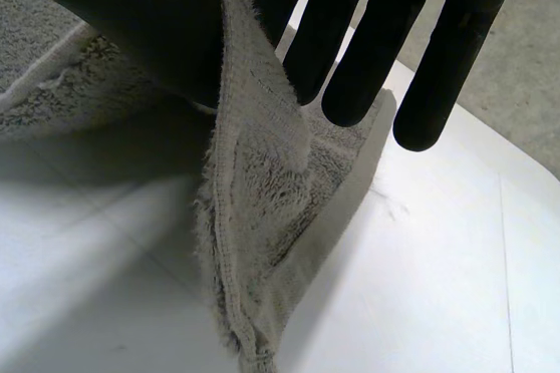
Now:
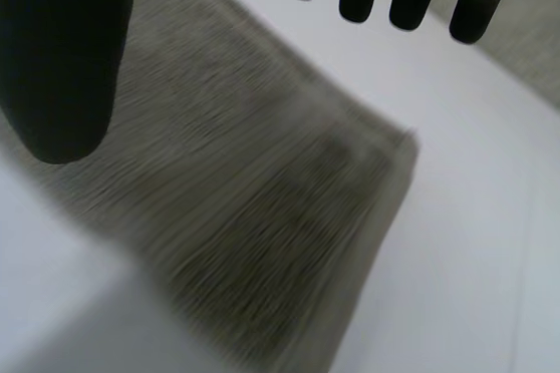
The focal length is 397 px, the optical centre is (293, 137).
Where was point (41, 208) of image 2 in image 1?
[19, 224]
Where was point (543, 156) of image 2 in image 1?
[503, 179]
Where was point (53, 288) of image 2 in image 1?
[35, 311]
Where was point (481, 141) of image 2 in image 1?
[448, 165]
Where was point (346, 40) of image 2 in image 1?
hidden
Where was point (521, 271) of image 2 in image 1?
[503, 284]
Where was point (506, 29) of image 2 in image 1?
hidden
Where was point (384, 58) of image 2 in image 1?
hidden
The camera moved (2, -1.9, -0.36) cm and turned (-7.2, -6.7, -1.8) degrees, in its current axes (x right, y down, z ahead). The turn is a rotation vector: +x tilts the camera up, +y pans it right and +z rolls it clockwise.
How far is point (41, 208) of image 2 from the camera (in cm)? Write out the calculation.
Same point in image 1: (19, 224)
Lens distortion: small
With the camera's turn undone = (19, 224) rotated by (7.2, 6.7, 1.8) degrees = (85, 162)
Disparity in y = 162 - 208 = -46 px
Pixels from centre = 162 - 137 = 25 px
Depth = (focal length * move down - pixels from centre * move ahead) / disparity = (397 * (-1.9) - 25 * (-0.36)) / (-46) = (-754.3 - (-9)) / (-46) = -745.3 / (-46) = 16.2 cm
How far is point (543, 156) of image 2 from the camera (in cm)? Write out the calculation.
Same point in image 1: (503, 179)
Lens distortion: small
With the camera's turn undone = (503, 179) rotated by (7.2, 6.7, 1.8) degrees = (564, 138)
Disparity in x = 564 - 543 = 21 px
Pixels from centre = 564 - 293 = 271 px
Depth = (focal length * move right - pixels from centre * move ahead) / disparity = (397 * 2 - 271 * (-0.36)) / 21 = (794 - (-97.56)) / 21 = 891.56 / 21 = 42.5 cm
